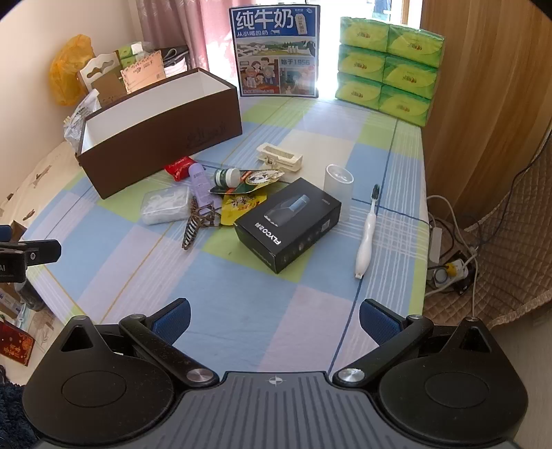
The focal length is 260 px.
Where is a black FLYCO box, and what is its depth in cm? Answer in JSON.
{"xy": [288, 225], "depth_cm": 32.8}
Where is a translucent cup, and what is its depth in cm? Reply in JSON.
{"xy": [338, 182], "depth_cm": 34.1}
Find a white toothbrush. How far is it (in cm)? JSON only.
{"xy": [367, 235], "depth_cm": 33.8}
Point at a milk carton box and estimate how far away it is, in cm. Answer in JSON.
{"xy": [276, 51], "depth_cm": 54.4}
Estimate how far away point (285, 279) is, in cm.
33.0
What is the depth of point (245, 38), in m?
0.516
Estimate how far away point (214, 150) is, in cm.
51.0
